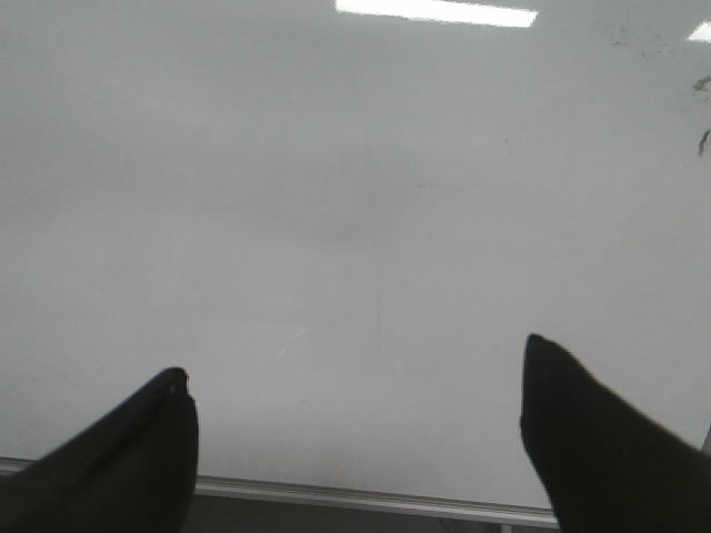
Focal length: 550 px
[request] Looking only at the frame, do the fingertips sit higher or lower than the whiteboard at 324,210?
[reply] lower
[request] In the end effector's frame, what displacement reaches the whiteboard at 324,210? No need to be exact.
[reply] 2 cm to the left, 2 cm down, 23 cm forward
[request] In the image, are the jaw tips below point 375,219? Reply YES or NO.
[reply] YES
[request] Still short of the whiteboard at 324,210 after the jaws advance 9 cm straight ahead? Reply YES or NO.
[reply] YES
